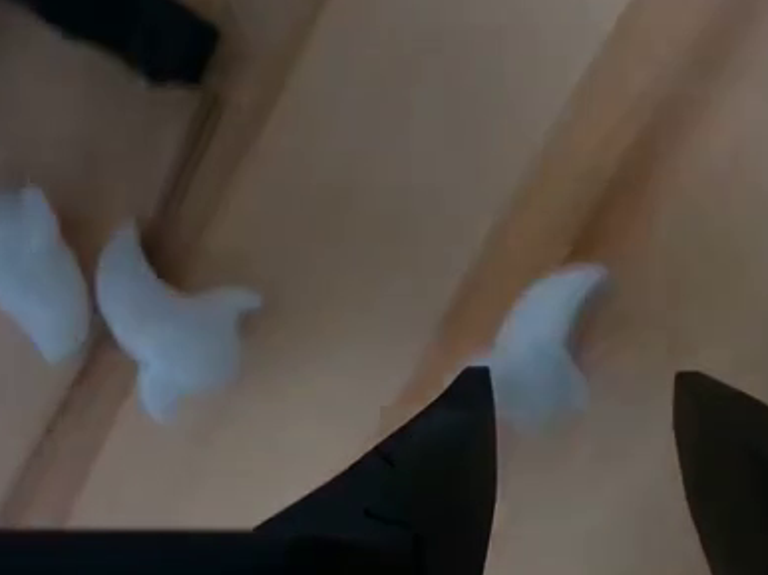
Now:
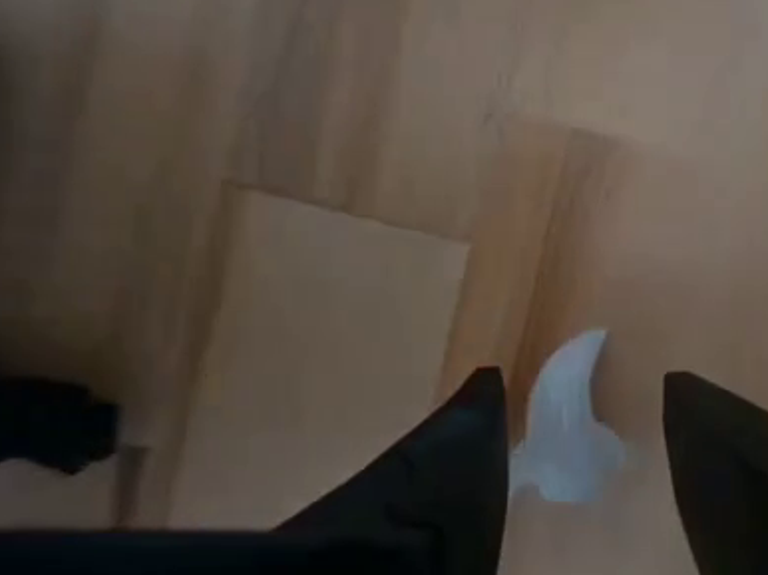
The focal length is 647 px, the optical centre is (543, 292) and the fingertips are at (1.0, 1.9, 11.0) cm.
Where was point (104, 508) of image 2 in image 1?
[170, 153]
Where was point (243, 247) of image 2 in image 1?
out of view
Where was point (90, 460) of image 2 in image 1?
[177, 78]
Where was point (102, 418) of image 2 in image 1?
[201, 39]
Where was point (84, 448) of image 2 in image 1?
[177, 62]
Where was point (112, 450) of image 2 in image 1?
[198, 83]
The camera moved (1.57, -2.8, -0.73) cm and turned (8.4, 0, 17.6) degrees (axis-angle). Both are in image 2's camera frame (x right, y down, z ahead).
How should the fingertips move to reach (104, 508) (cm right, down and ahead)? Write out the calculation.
In image 1: (170, 153)
Lens distortion: small
With the camera's turn undone = (170, 153) rotated by (-8.4, 0, -17.6) degrees = (163, 366)
Disparity in y = 366 - 508 = -142 px
Pixels from centre = 366 - 292 = 74 px
Depth = (focal length * move down - pixels from centre * move ahead) / disparity = (647 * (-2.8) - 74 * (-0.73)) / (-142) = (-1811.6 - (-54.02)) / (-142) = -1757.58 / (-142) = 12.4 cm
Right of the camera = (x - centre x) * depth / focal length = (104 - 543) * 12.4 / 647 = -8.4 cm
Down from the camera = (y - centre y) * depth / focal length = (508 - 292) * 12.4 / 647 = 4.1 cm
From the fingertips = (right, down, depth) - fingertips = (-8.4, 4.1, 12.4) - (1.0, 1.9, 11.0) = (-9.4, 2.2, 1.4) cm
If I closed now, would that point be between the fingertips? no
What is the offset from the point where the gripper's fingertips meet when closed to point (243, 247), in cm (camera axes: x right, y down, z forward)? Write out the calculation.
In image 1: out of view, so can't triangulate
Estimated depth ≈ 11.5 cm
Right of the camera = (x - centre x) * depth / focal length = (243 - 543) * 11.5 / 647 = -5.3 cm
Down from the camera = (y - centre y) * depth / focal length = (247 - 292) * 11.5 / 647 = -0.8 cm
From the fingertips = (right, down, depth) - fingertips = (-5.3, -0.8, 11.5) - (1.0, 1.9, 11.0) = (-6.3, -2.7, 0.5) cm
If I closed now, would that point be between the fingertips? no
